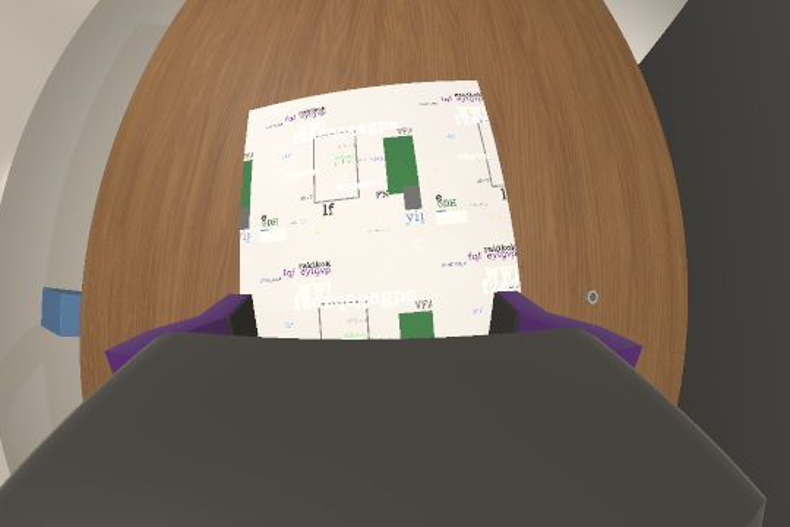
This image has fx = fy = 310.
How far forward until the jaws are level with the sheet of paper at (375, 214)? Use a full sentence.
The along-axis distance from the fingertips to the sheet of paper works out to 11.1 centimeters.

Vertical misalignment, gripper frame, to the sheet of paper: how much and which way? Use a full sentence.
For the arm to point straight at the sheet of paper, its up/down shift in the gripper's own frame is 3.0 centimeters up.

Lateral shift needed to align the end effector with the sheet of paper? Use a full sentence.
To be in line with the sheet of paper, the fingertips should slide 0.2 centimeters right.

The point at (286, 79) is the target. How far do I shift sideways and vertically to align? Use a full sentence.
For a straight-on approach to the point at (286, 79), shift the end effector 8.2 centimeters left and 15.7 centimeters up.

